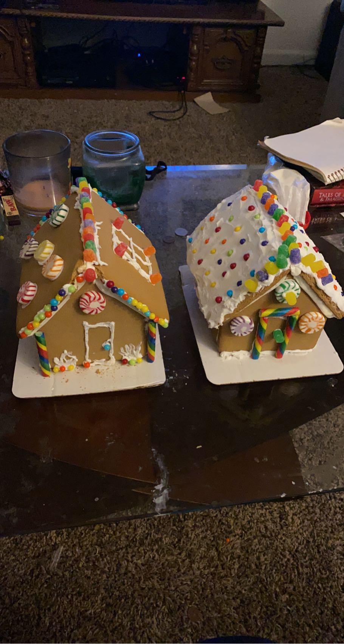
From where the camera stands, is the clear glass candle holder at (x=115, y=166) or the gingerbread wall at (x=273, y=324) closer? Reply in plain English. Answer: Out of the clear glass candle holder at (x=115, y=166) and the gingerbread wall at (x=273, y=324), closest to the camera is the gingerbread wall.
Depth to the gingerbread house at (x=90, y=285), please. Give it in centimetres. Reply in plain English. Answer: The depth of the gingerbread house at (x=90, y=285) is 65.6 centimetres.
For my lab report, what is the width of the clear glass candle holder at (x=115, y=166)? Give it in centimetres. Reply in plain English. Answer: Side to side, the width of the clear glass candle holder at (x=115, y=166) is about 8.6 centimetres.
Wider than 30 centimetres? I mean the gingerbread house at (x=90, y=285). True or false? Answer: False
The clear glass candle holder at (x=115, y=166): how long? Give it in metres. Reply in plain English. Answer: The span of the clear glass candle holder at (x=115, y=166) along its longest direction is 0.122 metres.
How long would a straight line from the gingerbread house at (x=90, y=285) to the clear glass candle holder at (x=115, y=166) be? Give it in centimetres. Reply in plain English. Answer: Measured in 3D, the distance from the gingerbread house at (x=90, y=285) to the clear glass candle holder at (x=115, y=166) is 32.2 centimetres.
